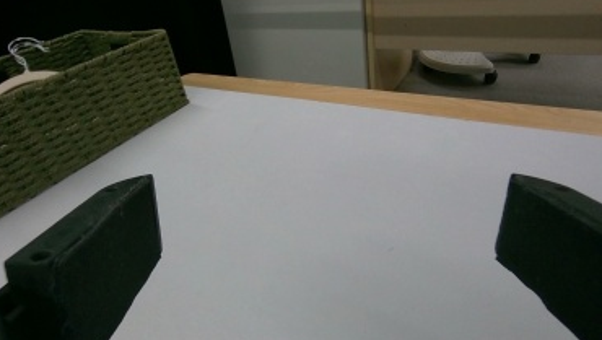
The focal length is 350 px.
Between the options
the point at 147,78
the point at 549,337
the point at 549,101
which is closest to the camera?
the point at 549,337

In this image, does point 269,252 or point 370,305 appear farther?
point 269,252

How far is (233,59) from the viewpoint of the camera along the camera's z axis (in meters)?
1.671

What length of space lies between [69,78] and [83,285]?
0.463m

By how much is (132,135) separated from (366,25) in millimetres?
1214

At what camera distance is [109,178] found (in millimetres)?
435

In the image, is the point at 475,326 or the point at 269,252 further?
the point at 269,252

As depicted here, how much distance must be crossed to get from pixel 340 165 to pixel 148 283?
21.8cm

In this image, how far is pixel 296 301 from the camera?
0.258 meters

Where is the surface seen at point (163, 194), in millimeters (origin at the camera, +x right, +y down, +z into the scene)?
(-153, 27, 390)

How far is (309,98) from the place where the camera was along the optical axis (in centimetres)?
56.7

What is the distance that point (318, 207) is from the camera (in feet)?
1.105

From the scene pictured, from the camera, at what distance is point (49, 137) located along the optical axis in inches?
16.68

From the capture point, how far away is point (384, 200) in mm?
330

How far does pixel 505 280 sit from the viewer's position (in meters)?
0.247

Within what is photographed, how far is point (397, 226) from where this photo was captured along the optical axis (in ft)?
0.990

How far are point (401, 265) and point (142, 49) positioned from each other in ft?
1.493

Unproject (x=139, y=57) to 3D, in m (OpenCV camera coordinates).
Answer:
(-0.233, -0.162, 0.500)

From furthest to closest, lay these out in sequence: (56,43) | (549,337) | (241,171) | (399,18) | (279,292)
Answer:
(399,18) > (56,43) > (241,171) > (279,292) > (549,337)

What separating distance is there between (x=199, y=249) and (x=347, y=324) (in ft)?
0.484

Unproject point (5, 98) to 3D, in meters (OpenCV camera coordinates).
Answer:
(-0.327, -0.079, 0.380)

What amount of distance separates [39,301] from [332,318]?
0.700ft

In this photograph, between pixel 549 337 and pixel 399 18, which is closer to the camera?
pixel 549 337
